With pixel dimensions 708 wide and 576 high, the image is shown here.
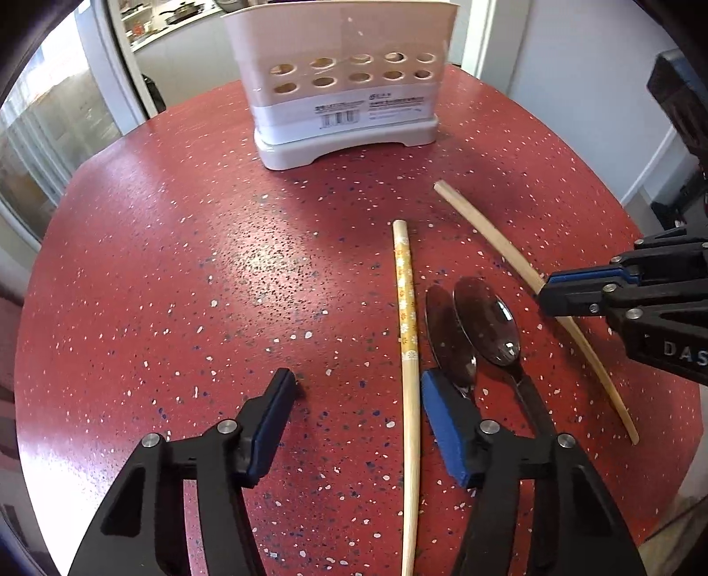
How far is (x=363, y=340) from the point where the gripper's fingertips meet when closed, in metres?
0.017

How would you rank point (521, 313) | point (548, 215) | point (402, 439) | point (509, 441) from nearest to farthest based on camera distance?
1. point (509, 441)
2. point (402, 439)
3. point (521, 313)
4. point (548, 215)

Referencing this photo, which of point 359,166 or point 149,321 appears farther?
point 359,166

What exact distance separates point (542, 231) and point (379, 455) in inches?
7.27

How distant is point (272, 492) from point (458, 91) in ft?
1.460

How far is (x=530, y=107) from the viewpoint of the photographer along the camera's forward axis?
364mm

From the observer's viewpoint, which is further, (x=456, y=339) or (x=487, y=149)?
(x=487, y=149)

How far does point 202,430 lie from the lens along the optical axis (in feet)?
0.376

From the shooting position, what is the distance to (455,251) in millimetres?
156

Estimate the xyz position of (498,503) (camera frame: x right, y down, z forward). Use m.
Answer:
(0.033, 0.047, 0.045)

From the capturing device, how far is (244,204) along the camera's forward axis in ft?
0.579

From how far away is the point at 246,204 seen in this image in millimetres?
176

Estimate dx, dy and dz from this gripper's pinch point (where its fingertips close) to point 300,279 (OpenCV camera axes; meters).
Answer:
(-0.031, -0.048, 0.019)

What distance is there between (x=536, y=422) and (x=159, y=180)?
355mm

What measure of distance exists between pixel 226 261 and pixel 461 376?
0.149 metres

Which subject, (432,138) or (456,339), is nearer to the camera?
(456,339)

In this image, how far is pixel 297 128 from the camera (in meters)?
0.162

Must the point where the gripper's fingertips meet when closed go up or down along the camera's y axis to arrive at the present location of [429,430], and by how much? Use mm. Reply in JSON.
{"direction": "down", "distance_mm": 25}

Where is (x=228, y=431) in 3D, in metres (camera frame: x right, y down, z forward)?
(-0.040, 0.040, 0.072)

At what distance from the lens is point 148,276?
0.506ft

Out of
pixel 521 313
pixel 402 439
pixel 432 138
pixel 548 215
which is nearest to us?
pixel 402 439

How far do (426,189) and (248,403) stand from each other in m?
0.172

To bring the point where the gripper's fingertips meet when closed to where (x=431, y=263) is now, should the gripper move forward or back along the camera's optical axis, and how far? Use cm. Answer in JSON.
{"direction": "forward", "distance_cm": 2.2}

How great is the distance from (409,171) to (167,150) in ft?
0.922

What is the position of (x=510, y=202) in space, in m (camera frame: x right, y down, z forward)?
(0.117, -0.077, 0.176)

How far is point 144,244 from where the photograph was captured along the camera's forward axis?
0.548ft

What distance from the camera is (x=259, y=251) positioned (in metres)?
0.158
